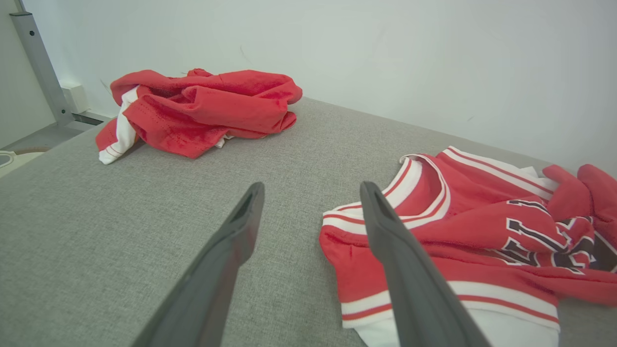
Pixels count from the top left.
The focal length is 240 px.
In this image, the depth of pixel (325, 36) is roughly 55.4 cm.
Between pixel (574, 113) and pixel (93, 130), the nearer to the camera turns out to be pixel (93, 130).
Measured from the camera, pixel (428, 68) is 54.5 cm away.
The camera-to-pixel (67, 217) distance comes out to 18.5 cm.
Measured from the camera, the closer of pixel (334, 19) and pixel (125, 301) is pixel (125, 301).
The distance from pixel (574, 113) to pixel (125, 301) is 85.4 cm.
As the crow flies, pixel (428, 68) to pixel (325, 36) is 24.5 cm.
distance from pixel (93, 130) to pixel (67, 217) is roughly 15.7 cm
